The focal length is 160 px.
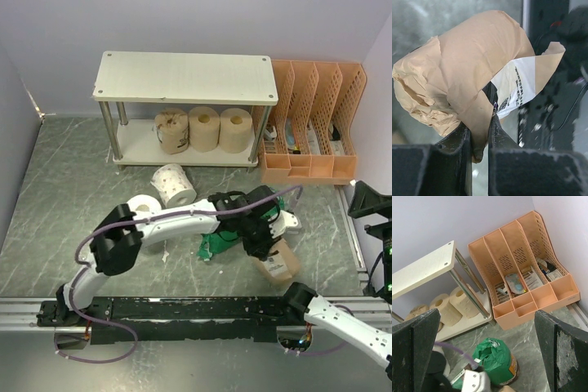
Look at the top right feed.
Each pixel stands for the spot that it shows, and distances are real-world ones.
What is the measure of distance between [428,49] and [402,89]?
0.036 m

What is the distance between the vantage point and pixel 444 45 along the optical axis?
0.128 metres

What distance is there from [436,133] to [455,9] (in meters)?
0.178

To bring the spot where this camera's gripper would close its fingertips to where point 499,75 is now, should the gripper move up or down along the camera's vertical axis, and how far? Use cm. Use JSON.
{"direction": "up", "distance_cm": 3.8}

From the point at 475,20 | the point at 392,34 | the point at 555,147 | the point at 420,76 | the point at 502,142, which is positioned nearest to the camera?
the point at 502,142

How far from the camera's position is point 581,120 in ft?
0.988

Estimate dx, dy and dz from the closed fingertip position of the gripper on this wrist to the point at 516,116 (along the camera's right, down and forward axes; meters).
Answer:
(0.042, 0.012, 0.116)

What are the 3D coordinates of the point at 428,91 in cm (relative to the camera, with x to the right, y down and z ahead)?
(-4.2, -0.4, 10.9)

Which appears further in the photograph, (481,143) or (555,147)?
(555,147)

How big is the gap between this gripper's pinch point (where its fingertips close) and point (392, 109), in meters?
0.147

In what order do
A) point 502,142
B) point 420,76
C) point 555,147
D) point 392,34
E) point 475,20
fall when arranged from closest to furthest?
point 502,142
point 420,76
point 475,20
point 392,34
point 555,147

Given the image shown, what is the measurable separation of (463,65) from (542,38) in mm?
171

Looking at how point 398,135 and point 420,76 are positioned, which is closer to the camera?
point 420,76

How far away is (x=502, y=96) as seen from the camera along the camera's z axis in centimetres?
13.4

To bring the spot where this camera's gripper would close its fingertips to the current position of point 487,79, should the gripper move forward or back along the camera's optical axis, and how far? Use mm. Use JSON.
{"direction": "back", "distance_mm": 29}

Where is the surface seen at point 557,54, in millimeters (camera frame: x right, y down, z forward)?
(63, -41, 149)

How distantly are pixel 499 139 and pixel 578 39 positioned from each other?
122 mm

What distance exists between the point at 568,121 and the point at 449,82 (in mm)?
257

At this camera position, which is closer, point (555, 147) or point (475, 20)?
point (475, 20)

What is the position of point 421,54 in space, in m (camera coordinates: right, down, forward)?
(-0.050, -0.032, 0.117)

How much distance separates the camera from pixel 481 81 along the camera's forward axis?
0.117 meters

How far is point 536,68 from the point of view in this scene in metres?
0.150

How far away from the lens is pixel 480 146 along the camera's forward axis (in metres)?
0.118

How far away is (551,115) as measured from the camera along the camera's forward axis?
10.96 inches

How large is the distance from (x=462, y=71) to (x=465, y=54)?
0.052ft

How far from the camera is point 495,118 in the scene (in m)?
0.124

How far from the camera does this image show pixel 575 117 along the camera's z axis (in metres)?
0.296
